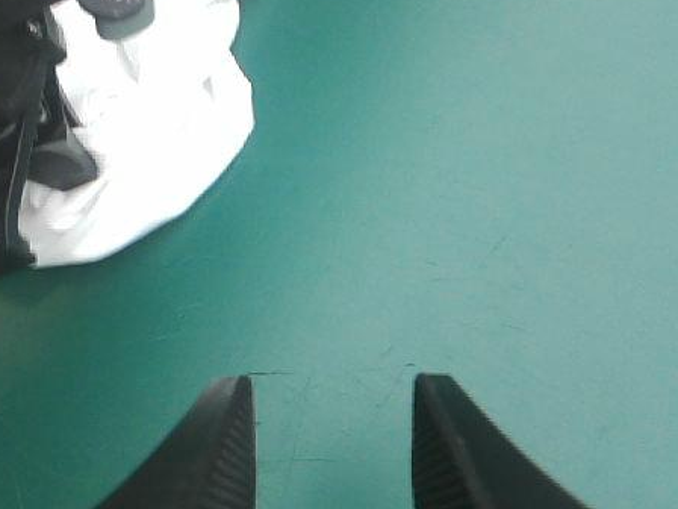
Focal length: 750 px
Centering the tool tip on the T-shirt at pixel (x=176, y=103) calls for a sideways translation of 7.8 cm left.
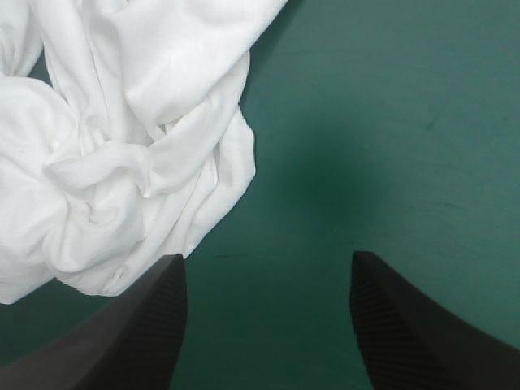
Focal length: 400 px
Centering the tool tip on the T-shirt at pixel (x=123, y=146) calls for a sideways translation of 7.6 cm left.
